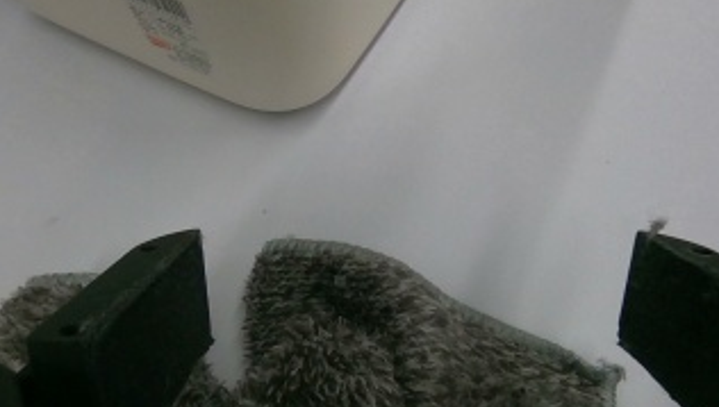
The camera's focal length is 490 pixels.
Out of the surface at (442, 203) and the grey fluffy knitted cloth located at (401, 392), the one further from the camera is the surface at (442, 203).
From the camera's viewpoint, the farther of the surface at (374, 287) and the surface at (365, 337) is the surface at (374, 287).
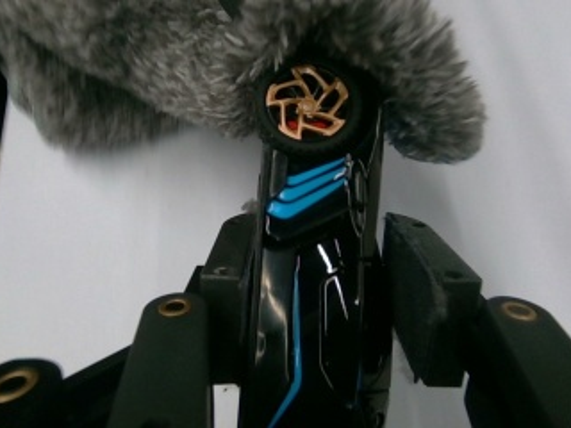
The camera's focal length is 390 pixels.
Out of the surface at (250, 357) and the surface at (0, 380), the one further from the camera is the surface at (250, 357).
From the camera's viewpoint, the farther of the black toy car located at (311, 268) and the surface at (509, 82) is the surface at (509, 82).
